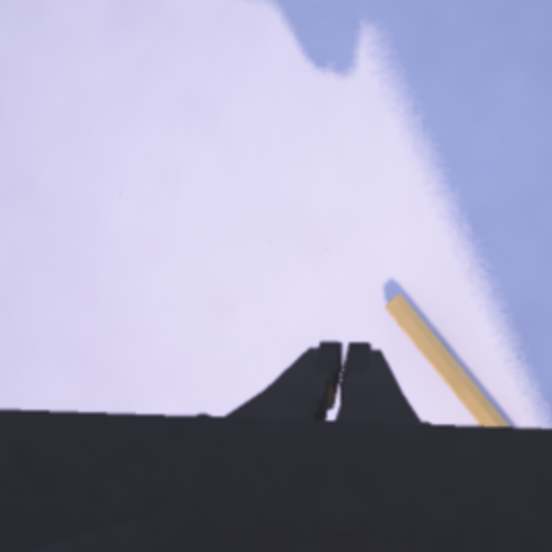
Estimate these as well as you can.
<question>How much further from the lens than pixel x=513, y=151 is pixel x=237, y=363? (in millimetres) Number only.</question>
<answer>61</answer>
<question>Pixel x=458, y=297 vs pixel x=239, y=248, which is nearer the lens?</question>
<answer>pixel x=458, y=297</answer>
<question>Where along the depth axis is pixel x=392, y=221, counting from the camera? (in millimetres) Number only.</question>
<answer>255</answer>
<question>Estimate the true distance between pixel x=513, y=151 and pixel x=355, y=151. (in millimetres) Number only.</question>
<answer>64</answer>
<question>Pixel x=483, y=307 is how far from the camera? (in millimetres) Number only.</question>
<answer>237</answer>
<question>What's the z-distance of pixel x=355, y=151 from the camera? (in millimetres) Number only.</question>
<answer>262</answer>
